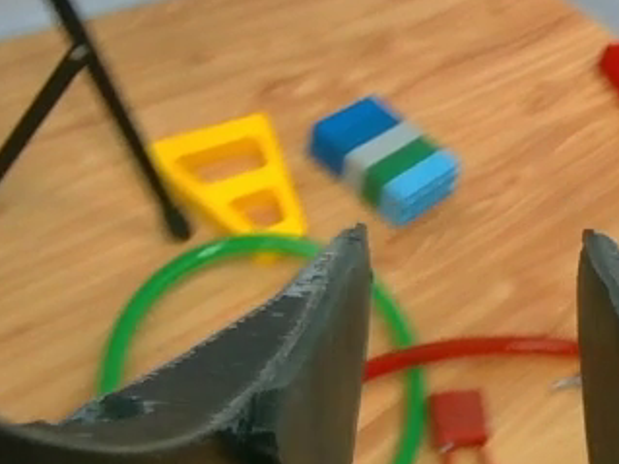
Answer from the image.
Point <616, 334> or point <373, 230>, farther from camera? point <373, 230>
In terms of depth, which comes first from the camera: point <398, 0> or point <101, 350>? point <101, 350>
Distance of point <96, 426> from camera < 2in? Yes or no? No
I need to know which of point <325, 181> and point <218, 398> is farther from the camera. point <325, 181>
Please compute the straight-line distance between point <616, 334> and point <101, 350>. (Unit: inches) 18.1
